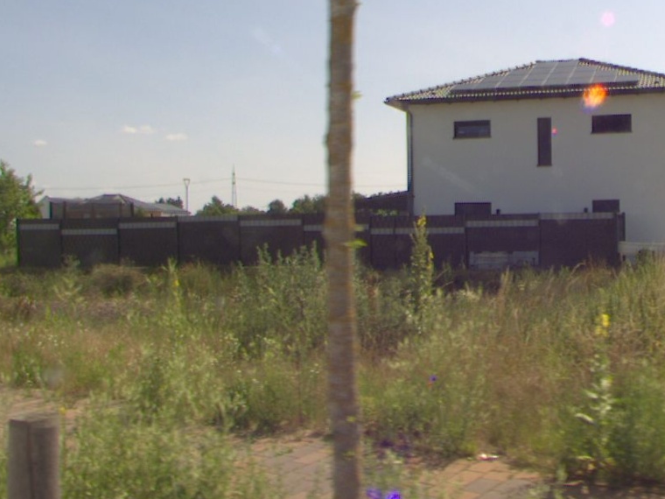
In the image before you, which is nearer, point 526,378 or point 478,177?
point 526,378

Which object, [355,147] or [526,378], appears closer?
[355,147]

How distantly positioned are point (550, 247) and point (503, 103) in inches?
263

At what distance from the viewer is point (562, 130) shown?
30761 mm

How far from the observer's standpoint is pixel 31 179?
45.1 metres

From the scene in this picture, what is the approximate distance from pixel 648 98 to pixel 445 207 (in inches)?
334

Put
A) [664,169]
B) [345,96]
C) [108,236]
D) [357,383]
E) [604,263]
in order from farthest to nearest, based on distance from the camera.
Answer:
[108,236], [664,169], [604,263], [357,383], [345,96]

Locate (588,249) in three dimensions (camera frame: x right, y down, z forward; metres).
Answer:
(8.30, 0.02, 27.01)

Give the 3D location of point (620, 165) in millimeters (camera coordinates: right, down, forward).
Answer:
(10440, -2947, 29902)

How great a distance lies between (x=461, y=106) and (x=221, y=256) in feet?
34.1

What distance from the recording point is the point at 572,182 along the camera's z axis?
101ft

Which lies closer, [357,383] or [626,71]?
[357,383]

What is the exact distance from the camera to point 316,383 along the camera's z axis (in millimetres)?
6496

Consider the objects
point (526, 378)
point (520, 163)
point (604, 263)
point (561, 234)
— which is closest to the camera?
point (526, 378)

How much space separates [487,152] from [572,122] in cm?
338

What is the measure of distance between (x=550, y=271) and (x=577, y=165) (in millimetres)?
5249

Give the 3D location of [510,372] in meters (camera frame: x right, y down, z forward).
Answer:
(1.44, 0.96, 6.82)

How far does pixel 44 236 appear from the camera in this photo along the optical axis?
117 feet

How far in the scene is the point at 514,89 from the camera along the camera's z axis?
104ft

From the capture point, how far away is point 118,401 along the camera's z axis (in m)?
8.00

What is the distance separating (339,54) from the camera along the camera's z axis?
2698 millimetres

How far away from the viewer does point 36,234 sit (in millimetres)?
35905

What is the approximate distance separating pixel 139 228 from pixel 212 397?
27.5m
